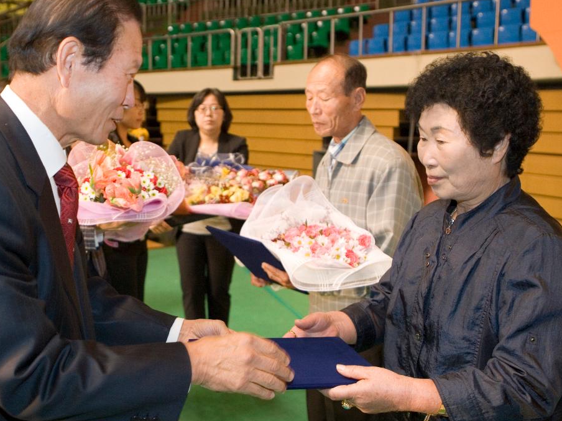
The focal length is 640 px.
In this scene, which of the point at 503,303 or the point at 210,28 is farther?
the point at 210,28

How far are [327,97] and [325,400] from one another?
1.16 m

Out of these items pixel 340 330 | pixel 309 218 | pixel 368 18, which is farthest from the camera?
pixel 368 18

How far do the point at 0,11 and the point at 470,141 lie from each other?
62.3ft

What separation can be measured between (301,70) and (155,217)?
7.36m

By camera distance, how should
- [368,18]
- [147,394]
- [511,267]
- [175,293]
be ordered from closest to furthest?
[147,394] → [511,267] → [175,293] → [368,18]

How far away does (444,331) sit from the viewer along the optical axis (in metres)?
1.48

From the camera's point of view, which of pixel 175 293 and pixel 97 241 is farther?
pixel 175 293

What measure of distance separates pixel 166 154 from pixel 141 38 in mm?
1645

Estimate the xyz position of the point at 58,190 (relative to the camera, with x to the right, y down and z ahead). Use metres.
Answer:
(-0.47, -0.04, 1.32)

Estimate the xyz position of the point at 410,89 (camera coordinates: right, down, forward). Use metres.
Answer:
(0.33, -0.31, 1.63)

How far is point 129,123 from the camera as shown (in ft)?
11.4

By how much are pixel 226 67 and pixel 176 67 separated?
1.32 m

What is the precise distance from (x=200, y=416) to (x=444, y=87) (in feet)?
7.84

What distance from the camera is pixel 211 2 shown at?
15.0 meters

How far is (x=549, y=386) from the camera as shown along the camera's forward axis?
4.33 ft

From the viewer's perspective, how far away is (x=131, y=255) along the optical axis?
327cm

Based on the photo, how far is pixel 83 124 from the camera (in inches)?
49.6

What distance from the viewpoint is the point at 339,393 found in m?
1.38

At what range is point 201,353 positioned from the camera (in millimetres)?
1208

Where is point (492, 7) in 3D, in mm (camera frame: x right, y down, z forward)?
(2983, -2881, 9171)

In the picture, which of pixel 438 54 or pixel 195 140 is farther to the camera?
pixel 438 54

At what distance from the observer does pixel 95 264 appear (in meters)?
2.86
